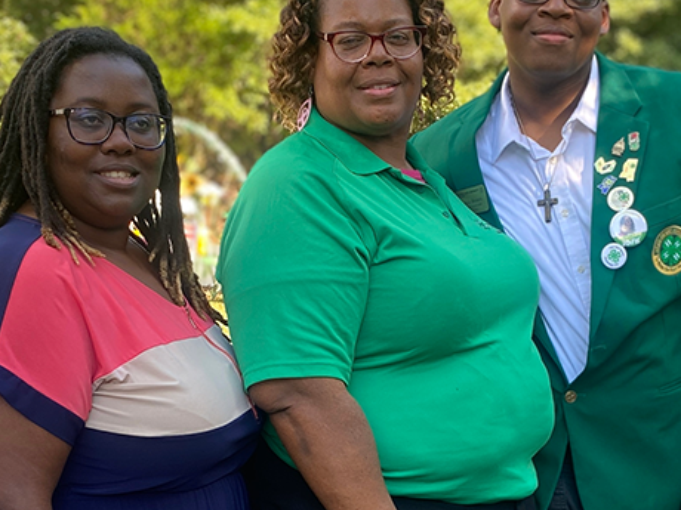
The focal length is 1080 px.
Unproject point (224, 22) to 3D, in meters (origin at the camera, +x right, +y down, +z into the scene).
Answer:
(-0.58, -1.18, 5.60)

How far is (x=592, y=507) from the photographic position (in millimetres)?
2676

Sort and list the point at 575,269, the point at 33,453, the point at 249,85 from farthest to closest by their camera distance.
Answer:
the point at 249,85 > the point at 575,269 > the point at 33,453

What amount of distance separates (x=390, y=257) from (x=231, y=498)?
0.57 metres

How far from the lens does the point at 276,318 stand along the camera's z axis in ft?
6.76

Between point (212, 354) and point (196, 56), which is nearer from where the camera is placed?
point (212, 354)

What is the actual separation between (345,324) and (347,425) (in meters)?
0.19

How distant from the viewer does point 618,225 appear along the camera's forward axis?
266 centimetres

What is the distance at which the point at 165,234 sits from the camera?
2414 mm

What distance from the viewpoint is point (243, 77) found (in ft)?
17.4

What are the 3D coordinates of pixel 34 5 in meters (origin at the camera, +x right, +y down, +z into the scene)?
(-1.20, -0.99, 4.47)

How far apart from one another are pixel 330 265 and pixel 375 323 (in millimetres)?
154

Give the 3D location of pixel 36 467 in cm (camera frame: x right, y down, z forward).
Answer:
(-52, 37, 193)

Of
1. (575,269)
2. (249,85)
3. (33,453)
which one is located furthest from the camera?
(249,85)

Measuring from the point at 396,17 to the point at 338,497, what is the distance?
1.01 m

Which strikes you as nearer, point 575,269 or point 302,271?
point 302,271

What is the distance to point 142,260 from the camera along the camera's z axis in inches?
92.6

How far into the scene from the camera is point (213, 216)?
439 centimetres

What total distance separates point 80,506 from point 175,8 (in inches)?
146

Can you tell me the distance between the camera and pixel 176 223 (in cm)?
245

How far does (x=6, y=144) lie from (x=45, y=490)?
69 centimetres

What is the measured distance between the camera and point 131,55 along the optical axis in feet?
7.43
